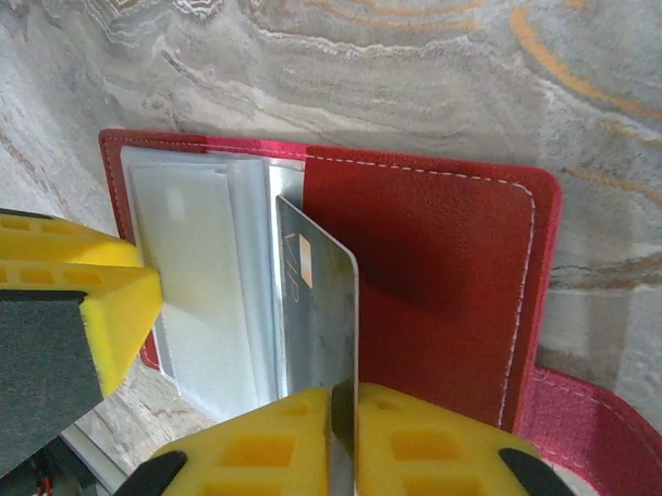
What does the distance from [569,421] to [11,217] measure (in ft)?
0.593

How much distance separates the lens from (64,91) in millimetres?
188

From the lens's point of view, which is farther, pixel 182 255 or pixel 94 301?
pixel 182 255

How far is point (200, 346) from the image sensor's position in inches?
5.89

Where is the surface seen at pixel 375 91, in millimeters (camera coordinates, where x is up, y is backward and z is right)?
(35, -95, 10)

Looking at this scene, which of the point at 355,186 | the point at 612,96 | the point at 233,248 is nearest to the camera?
the point at 612,96

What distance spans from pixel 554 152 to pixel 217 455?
3.01 inches

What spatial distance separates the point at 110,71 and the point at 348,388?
0.491 ft

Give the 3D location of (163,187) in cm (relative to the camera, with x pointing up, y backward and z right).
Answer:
(1.9, -13.6, -5.3)

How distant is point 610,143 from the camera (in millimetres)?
70

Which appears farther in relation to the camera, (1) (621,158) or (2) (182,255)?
(2) (182,255)

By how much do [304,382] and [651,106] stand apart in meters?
0.099

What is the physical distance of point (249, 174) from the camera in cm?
11.6

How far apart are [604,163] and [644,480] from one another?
5.9 centimetres

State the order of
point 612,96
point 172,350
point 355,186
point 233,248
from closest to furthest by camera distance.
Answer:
point 612,96
point 355,186
point 233,248
point 172,350

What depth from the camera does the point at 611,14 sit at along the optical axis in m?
0.066

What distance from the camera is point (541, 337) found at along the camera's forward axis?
0.086 m

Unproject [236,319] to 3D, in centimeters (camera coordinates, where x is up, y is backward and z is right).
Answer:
(-2.2, -13.2, -2.9)

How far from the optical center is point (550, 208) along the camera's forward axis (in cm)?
7.6

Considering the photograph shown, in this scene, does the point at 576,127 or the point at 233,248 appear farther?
the point at 233,248

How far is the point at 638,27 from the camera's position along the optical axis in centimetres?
6.4

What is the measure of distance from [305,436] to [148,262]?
109mm

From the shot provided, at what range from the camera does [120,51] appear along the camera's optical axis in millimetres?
153
